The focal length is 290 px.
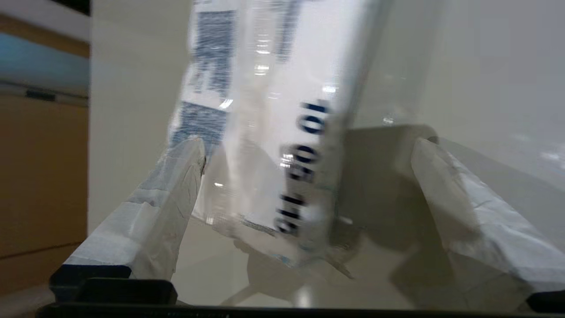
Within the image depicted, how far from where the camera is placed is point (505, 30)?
0.126 meters

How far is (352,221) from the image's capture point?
17.2 cm

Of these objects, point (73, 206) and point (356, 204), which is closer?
point (356, 204)

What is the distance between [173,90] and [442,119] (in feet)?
0.664

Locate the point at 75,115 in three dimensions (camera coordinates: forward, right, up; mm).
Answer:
(1347, -976, 231)

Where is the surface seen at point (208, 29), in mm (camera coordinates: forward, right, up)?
(180, -46, 85)

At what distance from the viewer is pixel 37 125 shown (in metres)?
1.242

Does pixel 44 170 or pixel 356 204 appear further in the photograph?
pixel 44 170

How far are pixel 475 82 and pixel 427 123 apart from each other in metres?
0.027

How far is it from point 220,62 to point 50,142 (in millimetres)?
1493

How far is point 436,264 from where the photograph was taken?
0.150m

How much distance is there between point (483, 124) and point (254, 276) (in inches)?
6.65

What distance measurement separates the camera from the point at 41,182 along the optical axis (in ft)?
4.128

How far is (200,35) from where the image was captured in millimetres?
182

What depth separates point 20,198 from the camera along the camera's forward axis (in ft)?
3.957

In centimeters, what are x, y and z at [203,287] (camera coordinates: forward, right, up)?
(22.7, -6.2, -9.7)

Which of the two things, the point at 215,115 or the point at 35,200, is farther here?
the point at 35,200

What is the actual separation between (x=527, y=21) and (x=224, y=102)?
14.9cm

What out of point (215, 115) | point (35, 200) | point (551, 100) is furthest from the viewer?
point (35, 200)

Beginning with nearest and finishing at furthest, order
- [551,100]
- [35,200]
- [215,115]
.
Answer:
[551,100] < [215,115] < [35,200]

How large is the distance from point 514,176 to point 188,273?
22.5cm

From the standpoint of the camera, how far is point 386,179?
16.2 centimetres

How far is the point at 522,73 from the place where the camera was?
12.3 cm
